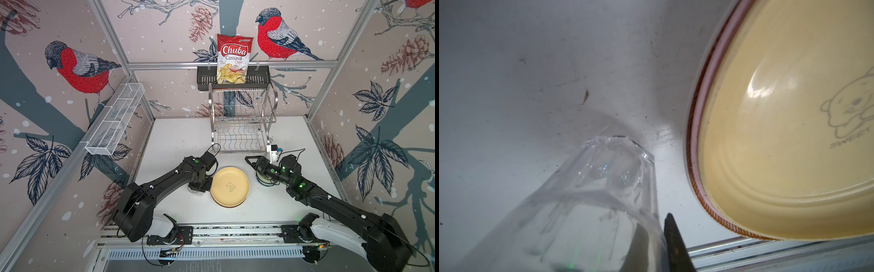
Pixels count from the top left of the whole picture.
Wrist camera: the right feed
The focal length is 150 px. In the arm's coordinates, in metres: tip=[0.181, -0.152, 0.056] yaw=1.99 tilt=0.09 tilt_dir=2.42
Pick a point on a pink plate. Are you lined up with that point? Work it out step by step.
Pink plate: at (702, 99)
Where the gripper would land: (649, 167)
Error right in the image ~ 0.022 m
Error up in the image ~ 0.070 m
Image right, in the arm's axes = (cos(yaw), sin(yaw)) = (cos(1.99), sin(1.99)) = (-0.407, 0.913)
Image up, in the arm's axes = (-sin(yaw), cos(yaw)) = (-0.913, -0.407)
Move = error right * image right + error up * image up = 0.022 * (-0.407, 0.913) + 0.070 * (-0.913, -0.407) = (-0.073, -0.008) m
Target = tip + move = (0.181, -0.152) + (-0.073, -0.008) = (0.108, -0.160) m
Length of the move = sqrt((-0.073)**2 + (-0.008)**2) = 0.073 m
Lined up (within 0.02 m)? 0.073 >= 0.02, so no
